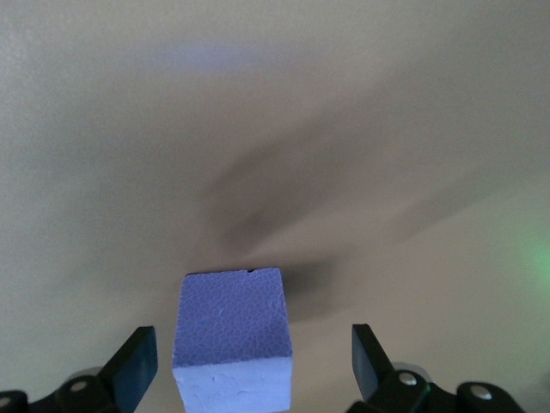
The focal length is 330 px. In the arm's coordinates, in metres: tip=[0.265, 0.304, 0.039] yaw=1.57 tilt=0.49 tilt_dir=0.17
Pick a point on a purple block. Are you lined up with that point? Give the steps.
Purple block: at (232, 360)
Where the gripper would land: (255, 328)
Gap right in the picture: about -0.011 m
Gap up in the picture: about -0.005 m
Picture right, in the arm's axes = (cos(yaw), sin(yaw)) = (cos(1.57), sin(1.57)) = (0.001, 1.000)
Picture up, in the arm's axes = (-sin(yaw), cos(yaw)) = (-1.000, 0.001)
Move = gap right * picture right + gap up * picture up = -0.011 * (0.001, 1.000) + (-0.005) * (-1.000, 0.001) = (0.005, -0.011) m
Goal = tip + move = (0.265, 0.304) + (0.005, -0.011) = (0.270, 0.293) m
Length of the move = sqrt(0.005^2 + (-0.011)^2) = 0.012 m
Lined up (within 0.02 m)? 0.012 < 0.02, so yes
